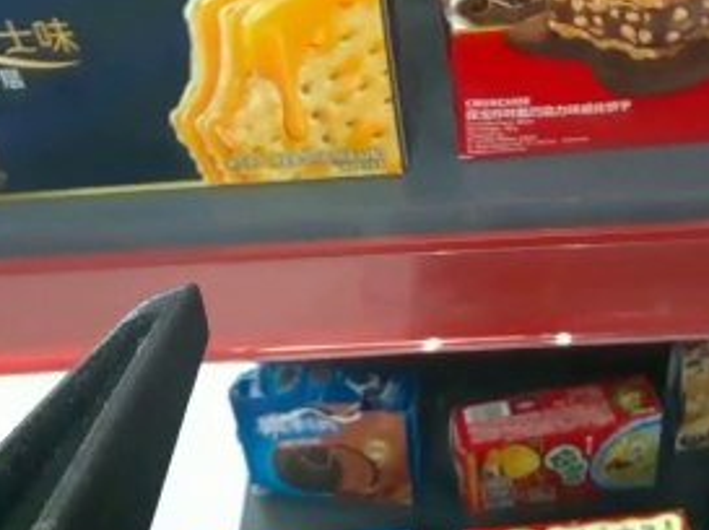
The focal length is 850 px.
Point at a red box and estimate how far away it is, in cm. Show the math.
Pixel: (551, 448)
Edge pixels: (456, 460), (661, 430)
Apparent size = sqrt((661 - 456)**2 + (460 - 430)**2) = 207 px
Physical size ~ 14.0 cm
Depth = focal length * physical size / apparent size = 850 * 14.0 / 207 = 57.5 cm
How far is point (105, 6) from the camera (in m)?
0.226
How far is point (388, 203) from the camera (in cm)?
25.9
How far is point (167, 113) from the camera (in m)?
0.249
